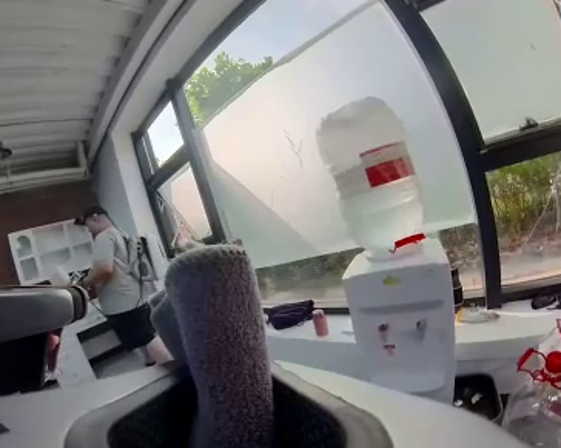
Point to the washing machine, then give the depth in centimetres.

not in the image

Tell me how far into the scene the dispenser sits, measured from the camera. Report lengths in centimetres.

64

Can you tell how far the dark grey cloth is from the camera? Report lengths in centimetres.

7

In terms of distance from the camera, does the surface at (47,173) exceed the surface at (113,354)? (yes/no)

no

